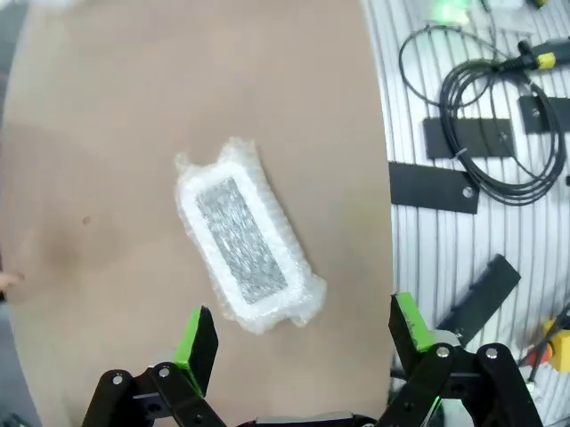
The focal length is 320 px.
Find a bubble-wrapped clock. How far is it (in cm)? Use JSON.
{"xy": [246, 236], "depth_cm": 27.0}
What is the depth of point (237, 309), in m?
0.276
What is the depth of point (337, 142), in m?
0.313
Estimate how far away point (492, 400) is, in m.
0.072
